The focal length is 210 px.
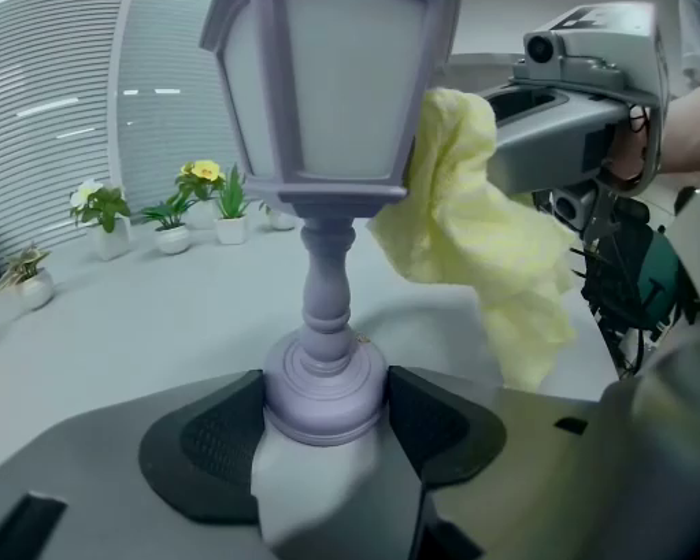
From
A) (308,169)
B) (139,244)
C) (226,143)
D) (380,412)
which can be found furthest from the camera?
(226,143)

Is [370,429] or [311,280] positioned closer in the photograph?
[311,280]

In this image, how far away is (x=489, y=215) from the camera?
0.09 metres

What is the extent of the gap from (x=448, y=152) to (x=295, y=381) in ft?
0.40

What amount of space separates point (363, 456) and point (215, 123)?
3.173 ft

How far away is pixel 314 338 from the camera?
80mm

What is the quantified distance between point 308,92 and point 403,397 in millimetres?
108

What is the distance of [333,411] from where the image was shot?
0.261 ft

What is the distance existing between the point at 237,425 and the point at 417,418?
0.226ft

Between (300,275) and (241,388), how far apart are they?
180mm

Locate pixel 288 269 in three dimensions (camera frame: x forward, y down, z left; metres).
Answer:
(0.255, -0.014, 0.079)

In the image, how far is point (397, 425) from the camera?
0.09 metres

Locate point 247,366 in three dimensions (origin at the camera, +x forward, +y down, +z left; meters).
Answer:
(0.124, 0.060, 0.068)

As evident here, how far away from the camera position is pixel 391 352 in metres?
0.15

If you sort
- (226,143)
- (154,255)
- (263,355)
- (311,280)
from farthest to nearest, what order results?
(226,143) > (154,255) > (263,355) > (311,280)

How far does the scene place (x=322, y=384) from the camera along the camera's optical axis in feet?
0.28

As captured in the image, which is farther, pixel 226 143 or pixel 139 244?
pixel 226 143

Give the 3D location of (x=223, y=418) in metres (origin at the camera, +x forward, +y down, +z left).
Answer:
(0.056, 0.049, 0.042)

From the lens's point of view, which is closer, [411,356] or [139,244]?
[411,356]

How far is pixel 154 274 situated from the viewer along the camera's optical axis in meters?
0.21

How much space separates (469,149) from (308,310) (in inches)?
3.87

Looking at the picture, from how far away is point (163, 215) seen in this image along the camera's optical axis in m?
0.23

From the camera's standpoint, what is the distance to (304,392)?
8.3 centimetres
